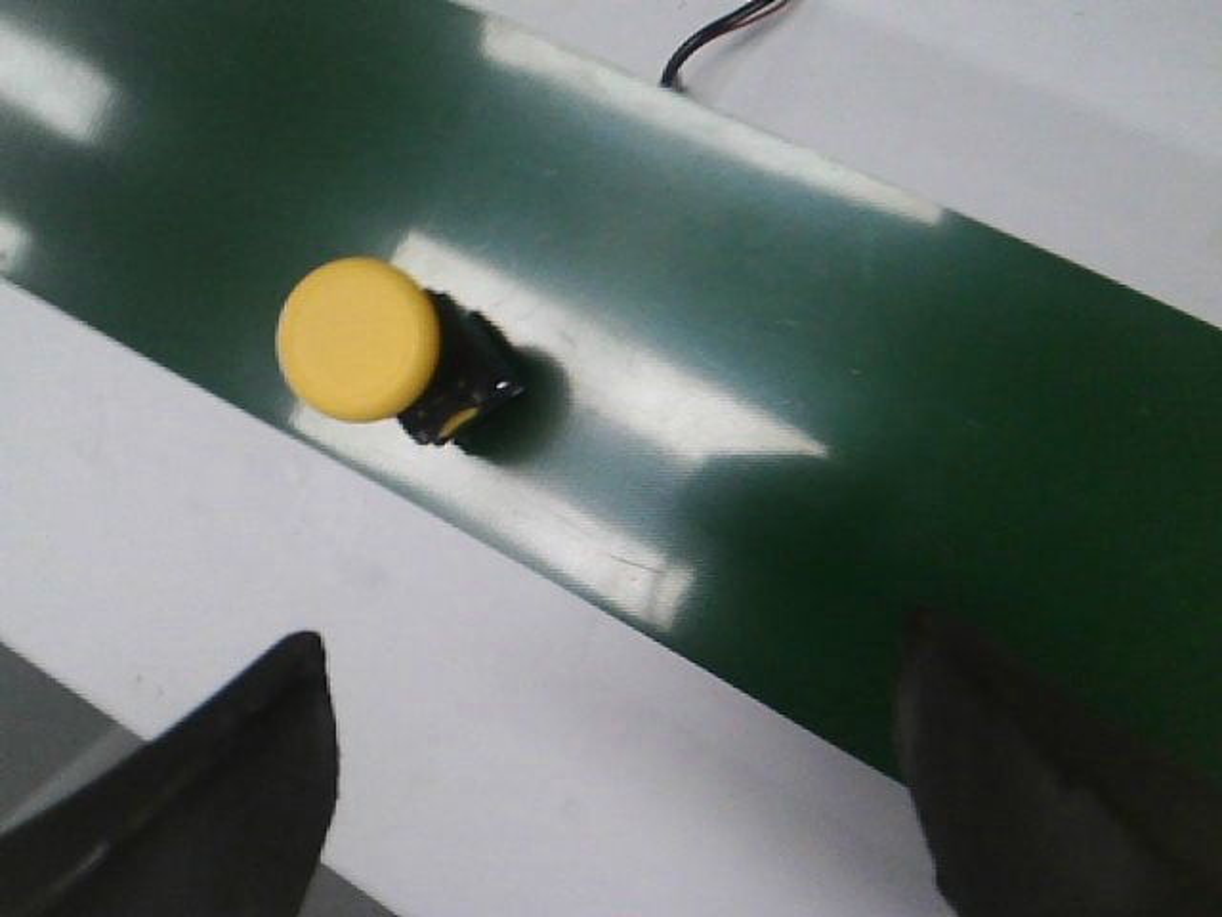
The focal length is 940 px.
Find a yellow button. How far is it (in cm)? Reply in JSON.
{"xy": [358, 335], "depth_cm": 19.7}
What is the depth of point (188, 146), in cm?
30.3
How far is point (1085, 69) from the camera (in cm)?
32.0
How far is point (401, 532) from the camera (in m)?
0.357
